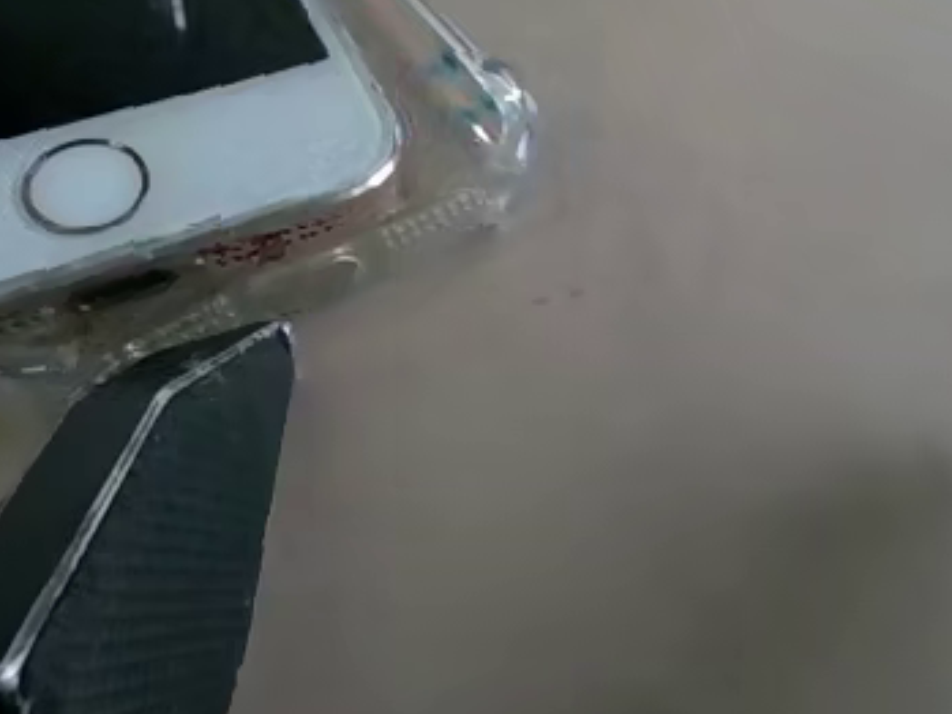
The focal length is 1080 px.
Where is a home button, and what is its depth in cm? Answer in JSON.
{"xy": [83, 186], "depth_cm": 10.2}
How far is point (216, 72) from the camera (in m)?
0.113
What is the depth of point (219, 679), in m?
0.077
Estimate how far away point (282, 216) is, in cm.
10.5
